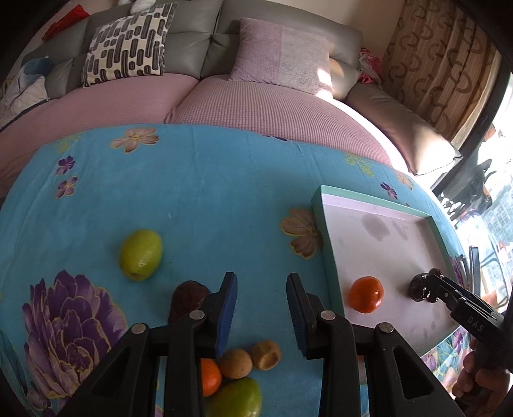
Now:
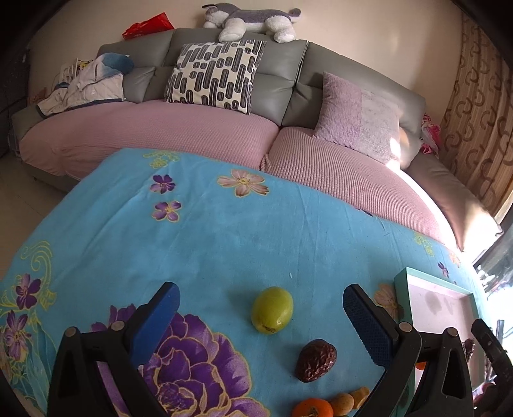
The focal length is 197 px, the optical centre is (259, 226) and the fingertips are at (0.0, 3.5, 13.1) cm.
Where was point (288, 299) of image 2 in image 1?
[153, 240]
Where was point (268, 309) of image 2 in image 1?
[127, 254]
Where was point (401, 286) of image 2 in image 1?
[318, 208]
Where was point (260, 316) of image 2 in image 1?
[121, 262]
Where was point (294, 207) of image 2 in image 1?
[183, 147]
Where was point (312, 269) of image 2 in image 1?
[195, 204]
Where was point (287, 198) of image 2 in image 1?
[177, 140]
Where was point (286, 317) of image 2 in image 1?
[152, 259]
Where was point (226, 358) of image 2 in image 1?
[107, 312]
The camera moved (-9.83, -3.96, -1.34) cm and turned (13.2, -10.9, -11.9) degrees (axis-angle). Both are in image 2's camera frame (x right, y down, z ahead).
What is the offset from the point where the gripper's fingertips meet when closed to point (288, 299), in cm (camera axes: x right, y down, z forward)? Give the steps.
Same point in image 1: (153, 240)
Lens distortion: too large to triangulate
Depth ≈ 18.2 cm
Right of the camera ≈ 2.8 cm
Down from the camera ≈ 7.2 cm
From the fingertips = (right, down, depth) - fingertips = (2.8, 7.2, 18.2) - (0.0, 3.5, 13.1) = (2.8, 3.7, 5.1) cm
Between the fingers? no
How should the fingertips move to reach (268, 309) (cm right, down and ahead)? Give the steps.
Same point in image 1: (127, 254)
Lens distortion: too large to triangulate
Depth ≈ 16.5 cm
Right of the camera ≈ 0.8 cm
Down from the camera ≈ 7.4 cm
From the fingertips = (right, down, depth) - fingertips = (0.8, 7.4, 16.5) - (0.0, 3.5, 13.1) = (0.8, 3.9, 3.4) cm
Between the fingers? no
